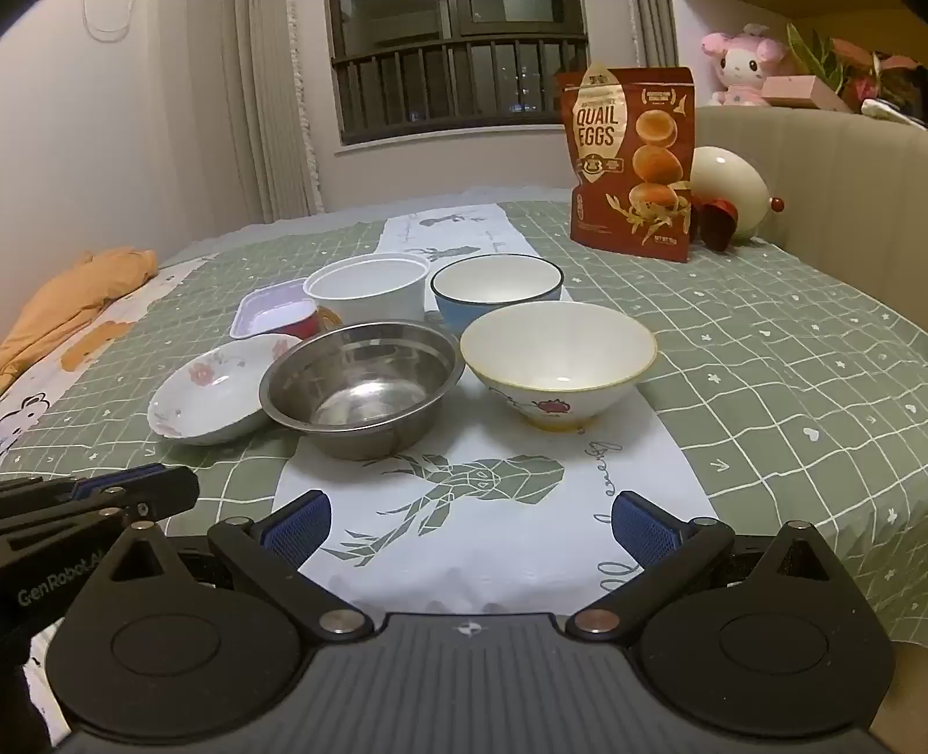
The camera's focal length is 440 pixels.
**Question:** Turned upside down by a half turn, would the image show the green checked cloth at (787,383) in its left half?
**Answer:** yes

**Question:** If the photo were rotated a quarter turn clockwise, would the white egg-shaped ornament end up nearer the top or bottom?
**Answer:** bottom

